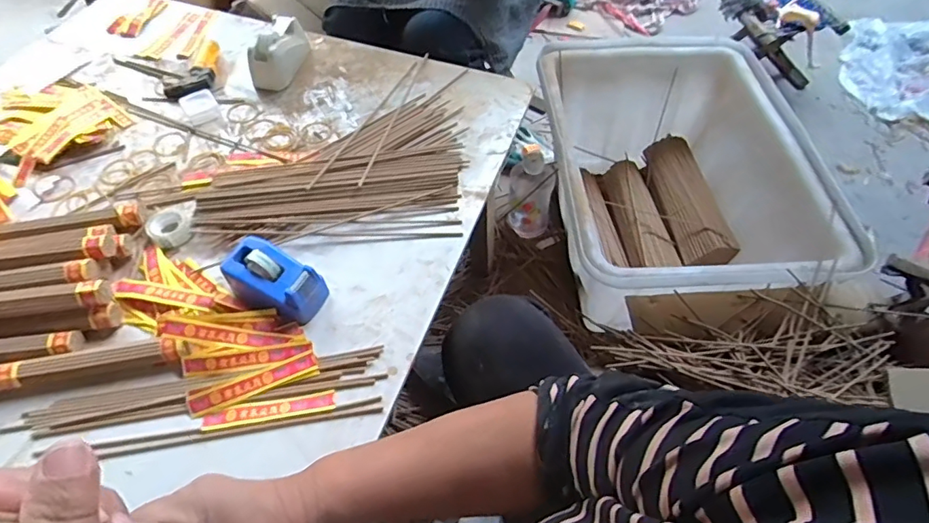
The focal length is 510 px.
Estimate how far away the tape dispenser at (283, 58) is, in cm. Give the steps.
Opposite edges: (278, 16), (278, 91)
True span ≈ 11.5 cm
Span in pixels = 91 − 16 = 75 px
Depth = focal length × true span ÷ span in pixels = 510 × 11.5 ÷ 75 = 78.2 cm
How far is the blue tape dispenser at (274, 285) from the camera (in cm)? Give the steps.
Opposite edges: (227, 255), (319, 311)
True span ≈ 11.5 cm
Span in pixels = √((319 − 227)² + (311 − 255)²) = 108 px
Depth = focal length × true span ÷ span in pixels = 510 × 11.5 ÷ 108 = 54.3 cm
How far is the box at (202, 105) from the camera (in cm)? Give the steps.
Opposite edges: (184, 114), (217, 101)
True span ≈ 5.0 cm
Span in pixels = √((217 − 184)² + (114 − 101)²) = 35 px
Depth = focal length × true span ÷ span in pixels = 510 × 5.0 ÷ 35 = 72.9 cm
